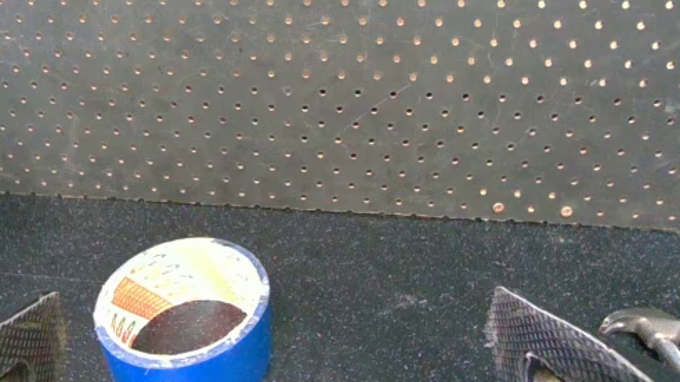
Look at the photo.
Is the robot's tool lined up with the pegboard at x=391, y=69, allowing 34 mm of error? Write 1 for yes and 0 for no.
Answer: 0
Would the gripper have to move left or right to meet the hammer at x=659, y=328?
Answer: Right.
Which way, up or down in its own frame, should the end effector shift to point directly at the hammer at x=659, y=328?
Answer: Down.
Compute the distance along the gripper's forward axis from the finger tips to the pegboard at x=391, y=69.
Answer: Roughly 23.9 cm.
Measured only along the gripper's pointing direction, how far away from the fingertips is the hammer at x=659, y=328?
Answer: Roughly 11.3 cm.
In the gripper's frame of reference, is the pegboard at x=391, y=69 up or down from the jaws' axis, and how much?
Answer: Down 2.3 cm.
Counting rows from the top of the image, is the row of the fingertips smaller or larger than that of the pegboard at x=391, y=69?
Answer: Larger.
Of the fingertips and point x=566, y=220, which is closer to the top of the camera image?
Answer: Point x=566, y=220.
